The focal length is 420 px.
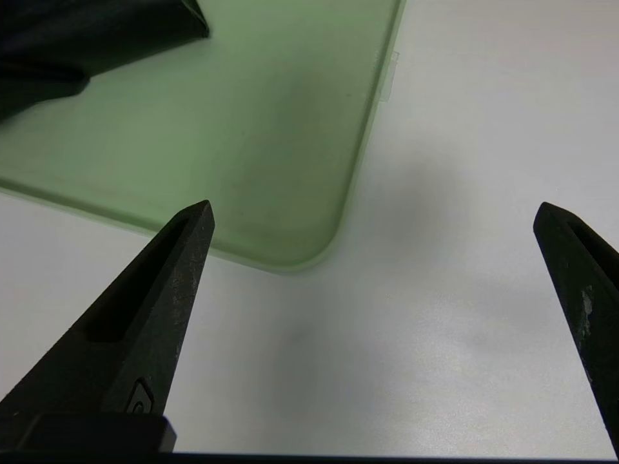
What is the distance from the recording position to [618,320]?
7.6 cm

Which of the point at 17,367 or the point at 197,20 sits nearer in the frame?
the point at 197,20

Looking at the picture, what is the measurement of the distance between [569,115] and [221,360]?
9.58 inches

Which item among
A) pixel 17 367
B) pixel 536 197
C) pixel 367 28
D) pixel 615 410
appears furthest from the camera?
pixel 17 367

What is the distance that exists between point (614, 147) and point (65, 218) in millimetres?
327

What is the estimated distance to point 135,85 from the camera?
0.880ft

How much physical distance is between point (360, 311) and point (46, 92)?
222 mm

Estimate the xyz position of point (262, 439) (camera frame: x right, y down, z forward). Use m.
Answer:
(-0.026, 0.118, 0.239)

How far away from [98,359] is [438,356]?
0.20 m

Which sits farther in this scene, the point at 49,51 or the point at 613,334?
the point at 49,51

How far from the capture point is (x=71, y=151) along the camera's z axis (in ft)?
0.89

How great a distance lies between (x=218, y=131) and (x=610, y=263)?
219 millimetres

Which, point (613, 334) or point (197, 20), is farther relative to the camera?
point (197, 20)

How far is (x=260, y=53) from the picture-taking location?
25.6cm

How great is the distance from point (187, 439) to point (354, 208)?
16.6 centimetres

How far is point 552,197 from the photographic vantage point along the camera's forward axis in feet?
0.73

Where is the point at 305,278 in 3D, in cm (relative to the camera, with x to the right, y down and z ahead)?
(-0.2, 2.7, 24.3)

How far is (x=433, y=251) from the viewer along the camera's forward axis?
0.760 ft

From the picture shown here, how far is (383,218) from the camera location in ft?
0.78

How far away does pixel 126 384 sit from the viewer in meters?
0.07

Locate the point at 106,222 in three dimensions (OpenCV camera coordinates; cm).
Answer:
(-12.3, -0.6, 26.3)

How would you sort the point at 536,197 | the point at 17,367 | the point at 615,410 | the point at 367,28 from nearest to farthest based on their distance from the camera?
the point at 615,410 → the point at 536,197 → the point at 367,28 → the point at 17,367

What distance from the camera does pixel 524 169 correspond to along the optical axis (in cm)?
22.7
